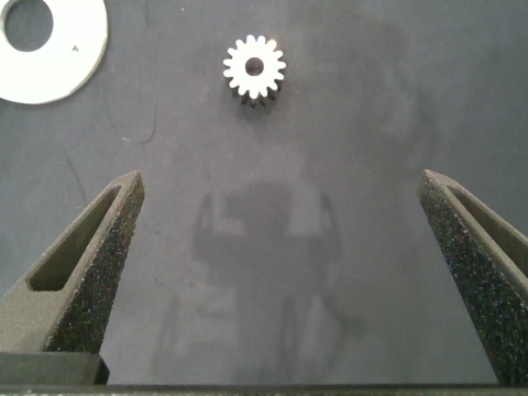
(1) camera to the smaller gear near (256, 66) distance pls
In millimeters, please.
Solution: Looks like 300 mm.
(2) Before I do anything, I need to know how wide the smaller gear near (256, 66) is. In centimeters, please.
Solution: The smaller gear near (256, 66): about 4.7 cm.
